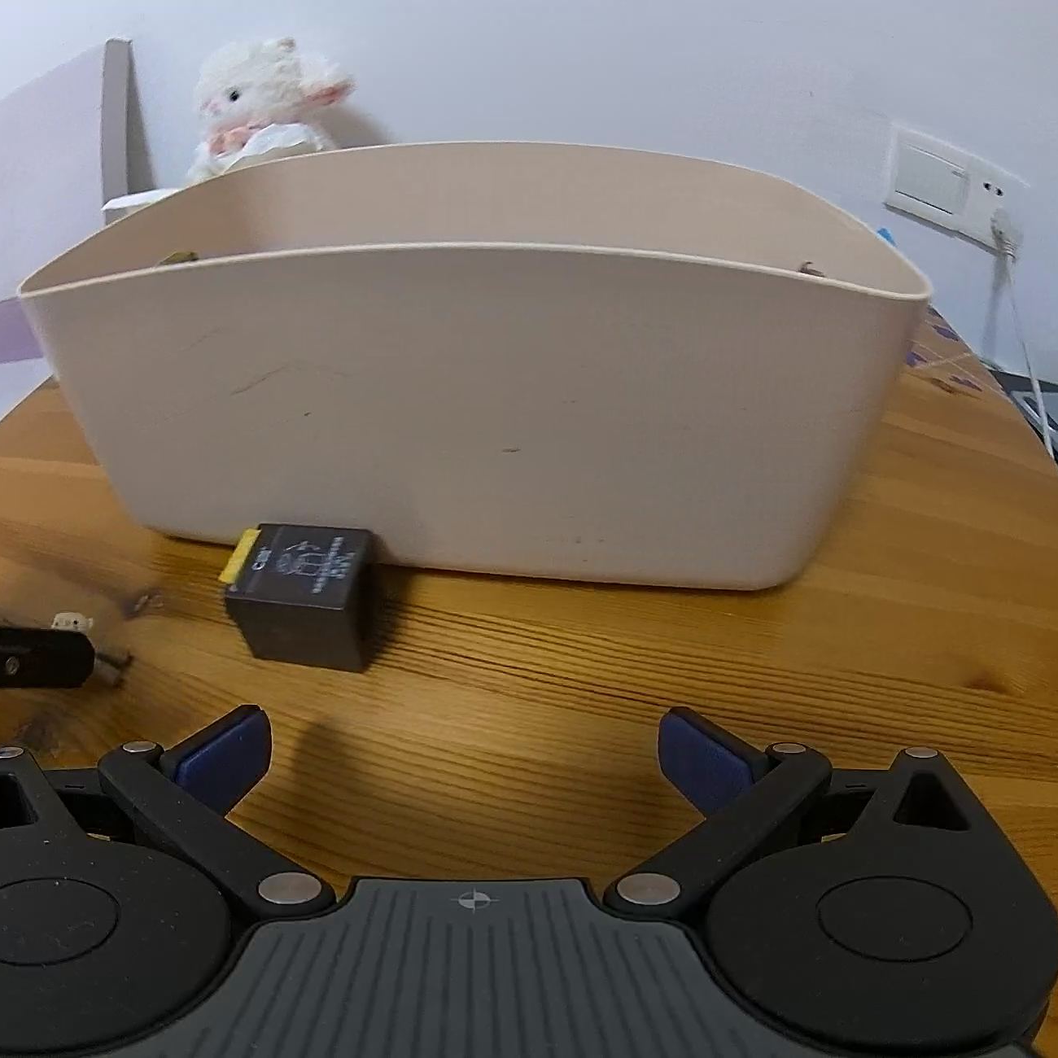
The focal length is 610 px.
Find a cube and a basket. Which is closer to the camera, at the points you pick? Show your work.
Cube: pixel (307, 593), depth: about 16.3 cm
Basket: pixel (477, 406), depth: about 14.1 cm
Compare the depths: 14.1 < 16.3
Closer to the camera: basket
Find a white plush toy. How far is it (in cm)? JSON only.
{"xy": [260, 102], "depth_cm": 36.7}
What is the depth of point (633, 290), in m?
0.11
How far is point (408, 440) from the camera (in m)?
0.15
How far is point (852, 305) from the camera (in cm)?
10.5
